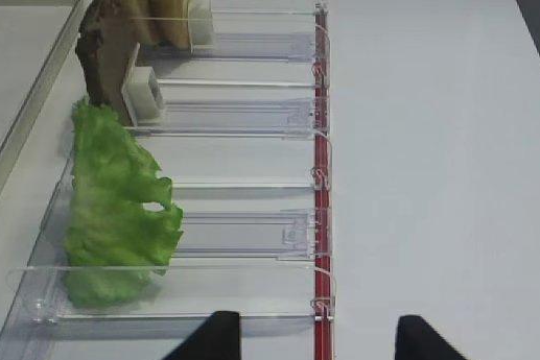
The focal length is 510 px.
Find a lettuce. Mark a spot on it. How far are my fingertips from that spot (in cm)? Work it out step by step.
Where the fingertips would meet: at (322, 339), depth ≈ 12.2 cm
Lettuce: at (114, 232), depth ≈ 28.9 cm
Forward = object depth − fingertip depth = 28.9 − 12.2 = 16.7 cm
Right of the fingertips ≈ -11.8 cm
Down from the fingertips ≈ -2.7 cm
Total distance = √(forward² + right² + down²) = √(16.7² + (-11.8)² + (-2.7)²) = 20.6 cm
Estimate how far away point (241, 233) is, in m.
0.35
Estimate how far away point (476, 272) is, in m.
0.33
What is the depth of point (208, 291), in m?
0.32
